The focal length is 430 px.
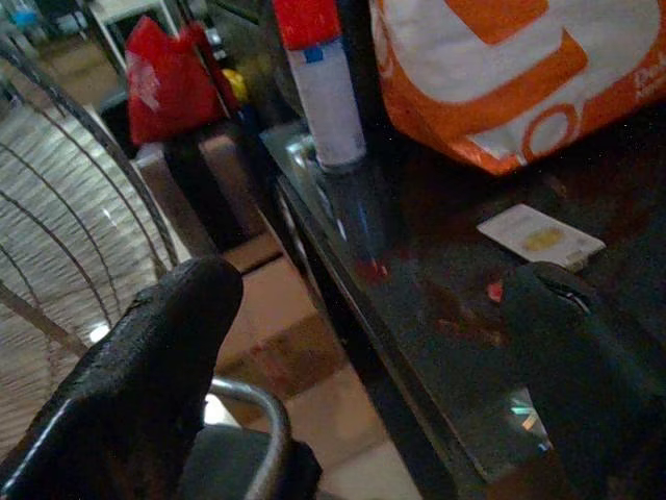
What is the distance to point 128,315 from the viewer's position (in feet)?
0.235

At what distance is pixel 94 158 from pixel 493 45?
0.330 meters

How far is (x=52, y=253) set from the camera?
0.291 metres

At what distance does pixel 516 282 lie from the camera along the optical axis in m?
0.094

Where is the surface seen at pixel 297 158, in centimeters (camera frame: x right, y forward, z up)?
(-6.0, 60.1, 14.5)

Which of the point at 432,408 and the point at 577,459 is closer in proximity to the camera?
the point at 577,459

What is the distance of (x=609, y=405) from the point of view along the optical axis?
0.065 m

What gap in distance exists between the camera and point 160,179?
1004mm

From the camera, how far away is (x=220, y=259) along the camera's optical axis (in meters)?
0.095

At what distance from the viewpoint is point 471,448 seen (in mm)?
261

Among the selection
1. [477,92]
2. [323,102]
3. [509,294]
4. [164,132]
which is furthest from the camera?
[164,132]

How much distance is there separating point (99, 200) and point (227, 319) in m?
0.263

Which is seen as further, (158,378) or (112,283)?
(112,283)

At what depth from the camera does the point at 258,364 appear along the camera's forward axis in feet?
2.964

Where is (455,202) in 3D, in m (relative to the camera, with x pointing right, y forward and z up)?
(0.121, 0.433, 0.059)

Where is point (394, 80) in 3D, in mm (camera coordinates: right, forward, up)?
(56, 414, 179)

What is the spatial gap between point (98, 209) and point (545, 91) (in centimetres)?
39.1

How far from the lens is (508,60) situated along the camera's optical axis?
0.355 meters

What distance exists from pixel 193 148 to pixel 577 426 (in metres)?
1.037

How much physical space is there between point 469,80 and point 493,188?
0.115 m

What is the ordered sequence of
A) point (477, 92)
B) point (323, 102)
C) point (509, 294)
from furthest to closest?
point (323, 102)
point (477, 92)
point (509, 294)

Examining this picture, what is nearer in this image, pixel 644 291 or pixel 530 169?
pixel 644 291

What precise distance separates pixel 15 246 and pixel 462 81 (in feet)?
1.228
